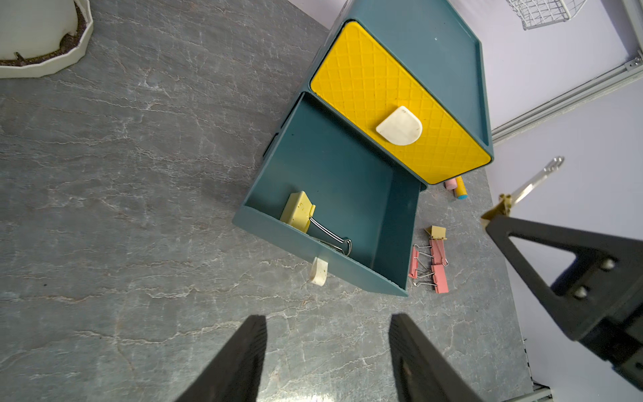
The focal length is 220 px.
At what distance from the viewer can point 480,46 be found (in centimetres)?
30.3

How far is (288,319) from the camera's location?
29.3 cm

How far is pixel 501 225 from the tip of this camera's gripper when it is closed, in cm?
14.3

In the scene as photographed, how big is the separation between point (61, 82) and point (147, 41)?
0.360 ft

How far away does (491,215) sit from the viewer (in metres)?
0.177

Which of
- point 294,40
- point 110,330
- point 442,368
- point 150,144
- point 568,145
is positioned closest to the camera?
point 442,368

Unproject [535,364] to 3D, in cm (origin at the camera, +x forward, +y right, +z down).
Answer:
(60.0, 56.3, 41.7)

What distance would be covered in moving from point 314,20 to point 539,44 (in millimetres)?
555

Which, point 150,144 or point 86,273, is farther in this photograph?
point 150,144

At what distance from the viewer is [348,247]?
0.926 feet

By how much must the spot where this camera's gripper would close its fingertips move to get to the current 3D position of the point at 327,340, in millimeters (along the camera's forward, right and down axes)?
(217, 5, 134)

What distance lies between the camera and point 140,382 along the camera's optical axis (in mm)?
210

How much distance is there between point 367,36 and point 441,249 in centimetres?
43.3

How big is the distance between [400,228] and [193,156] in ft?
0.908

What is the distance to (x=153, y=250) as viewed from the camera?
24.2cm

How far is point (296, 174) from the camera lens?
0.898ft

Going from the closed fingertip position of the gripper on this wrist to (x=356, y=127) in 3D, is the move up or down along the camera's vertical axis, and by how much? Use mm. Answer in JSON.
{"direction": "up", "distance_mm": 119}

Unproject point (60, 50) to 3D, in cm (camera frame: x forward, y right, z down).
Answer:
(24.4, -28.7, -15.0)

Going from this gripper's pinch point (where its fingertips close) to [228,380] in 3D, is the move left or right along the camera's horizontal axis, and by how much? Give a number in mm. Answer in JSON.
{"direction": "left", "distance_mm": 28}

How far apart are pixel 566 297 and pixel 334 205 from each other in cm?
20.9

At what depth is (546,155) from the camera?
0.678 meters

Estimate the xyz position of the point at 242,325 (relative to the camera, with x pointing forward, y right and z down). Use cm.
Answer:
(8.6, -3.1, 4.5)

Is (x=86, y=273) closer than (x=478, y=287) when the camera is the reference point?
Yes

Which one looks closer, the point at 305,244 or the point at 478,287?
the point at 305,244

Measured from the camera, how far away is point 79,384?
0.629 ft

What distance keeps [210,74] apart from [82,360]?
1.106 feet

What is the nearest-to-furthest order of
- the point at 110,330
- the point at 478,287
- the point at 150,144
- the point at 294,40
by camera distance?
the point at 110,330 < the point at 150,144 < the point at 294,40 < the point at 478,287
